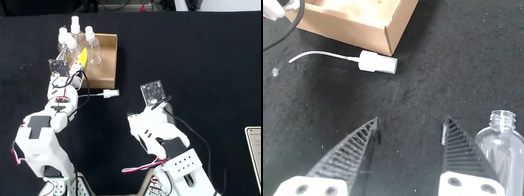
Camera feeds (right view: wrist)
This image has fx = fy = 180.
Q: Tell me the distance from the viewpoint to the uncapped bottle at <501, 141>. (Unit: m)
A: 0.148
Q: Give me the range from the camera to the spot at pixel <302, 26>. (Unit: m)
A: 0.252
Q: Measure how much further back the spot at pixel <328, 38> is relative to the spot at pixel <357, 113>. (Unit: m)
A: 0.039
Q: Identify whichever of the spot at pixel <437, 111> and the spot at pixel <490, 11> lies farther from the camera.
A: spot at pixel <490, 11>
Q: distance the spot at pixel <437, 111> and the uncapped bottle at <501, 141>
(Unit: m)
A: 0.066
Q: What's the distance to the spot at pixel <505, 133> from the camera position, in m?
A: 0.152
